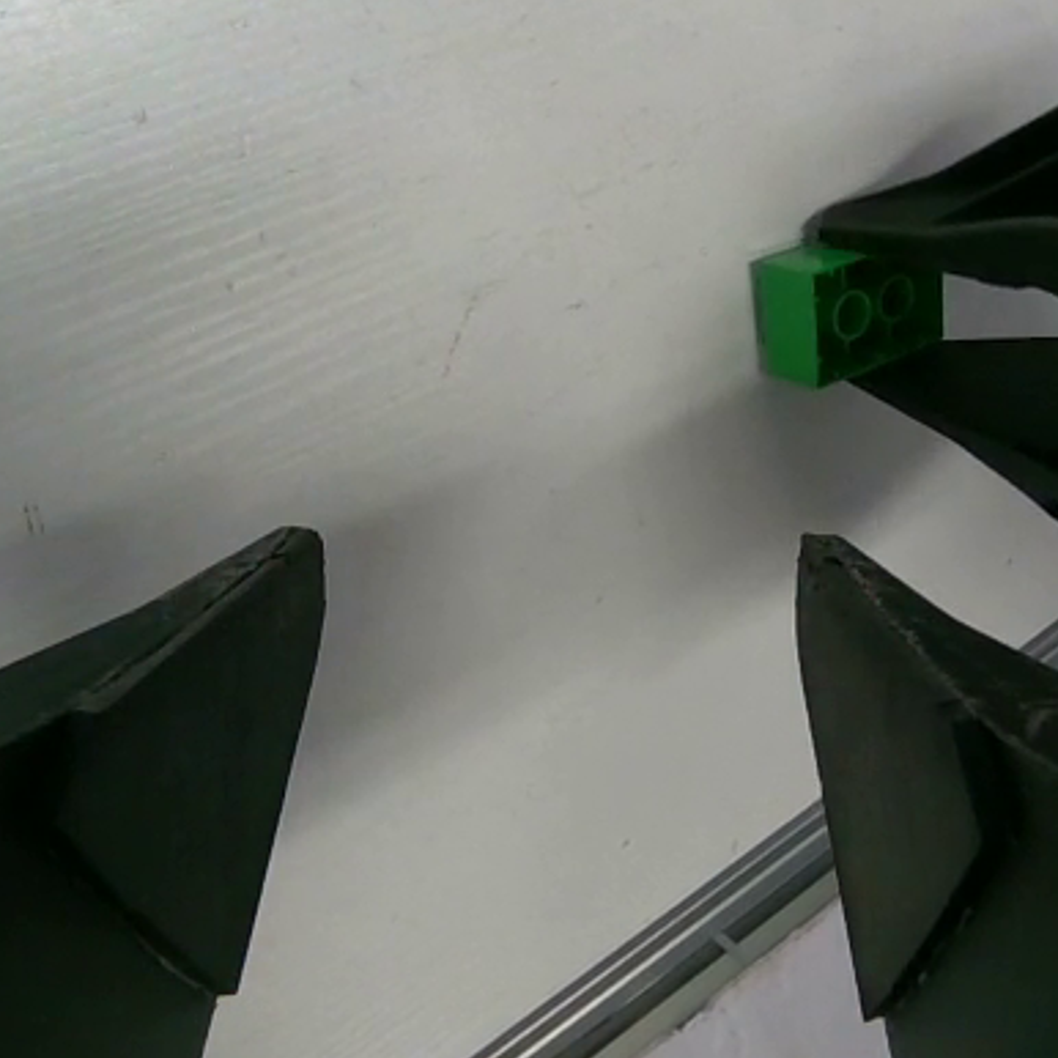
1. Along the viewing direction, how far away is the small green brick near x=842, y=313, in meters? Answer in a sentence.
From the lens, the small green brick near x=842, y=313 is about 0.275 m away.
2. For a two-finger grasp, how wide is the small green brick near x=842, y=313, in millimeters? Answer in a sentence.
Measured across, the small green brick near x=842, y=313 comes to 34 mm.
